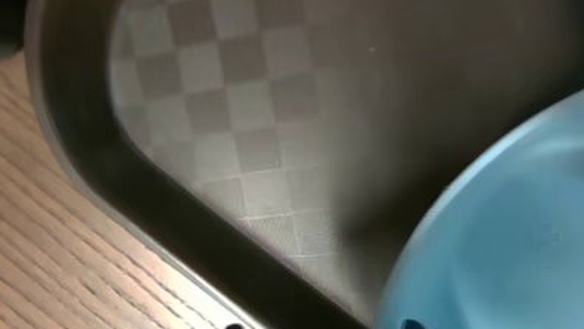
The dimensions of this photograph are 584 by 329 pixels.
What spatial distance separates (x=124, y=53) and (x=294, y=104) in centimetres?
5.1

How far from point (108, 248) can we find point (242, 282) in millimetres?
48

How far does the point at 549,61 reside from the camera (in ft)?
0.378

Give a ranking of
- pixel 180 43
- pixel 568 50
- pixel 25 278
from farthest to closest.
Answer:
pixel 25 278
pixel 180 43
pixel 568 50

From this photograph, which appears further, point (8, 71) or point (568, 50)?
point (8, 71)

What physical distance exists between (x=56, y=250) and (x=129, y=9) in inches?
3.05

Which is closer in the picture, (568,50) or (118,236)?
(568,50)

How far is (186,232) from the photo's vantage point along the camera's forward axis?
13.3 centimetres

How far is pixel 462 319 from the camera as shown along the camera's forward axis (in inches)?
4.55

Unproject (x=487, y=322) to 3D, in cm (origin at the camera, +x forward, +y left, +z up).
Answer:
(11.7, -5.0, -4.0)

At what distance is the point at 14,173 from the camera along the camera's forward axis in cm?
15.3

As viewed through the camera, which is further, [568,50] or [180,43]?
[180,43]

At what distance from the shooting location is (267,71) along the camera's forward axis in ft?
0.427

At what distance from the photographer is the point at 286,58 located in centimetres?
12.9

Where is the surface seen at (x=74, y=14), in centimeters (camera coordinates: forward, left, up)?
(13.2, 5.8, 4.0)

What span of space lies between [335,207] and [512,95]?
2.11 inches

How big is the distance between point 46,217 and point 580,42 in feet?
0.520

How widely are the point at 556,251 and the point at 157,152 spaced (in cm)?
11.0

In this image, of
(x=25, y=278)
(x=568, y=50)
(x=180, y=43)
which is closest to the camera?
(x=568, y=50)

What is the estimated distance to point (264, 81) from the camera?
5.14 inches

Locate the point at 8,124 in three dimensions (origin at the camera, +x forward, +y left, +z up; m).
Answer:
(0.151, 0.087, 0.012)

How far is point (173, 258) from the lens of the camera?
0.418 ft

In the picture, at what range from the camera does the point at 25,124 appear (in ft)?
0.492
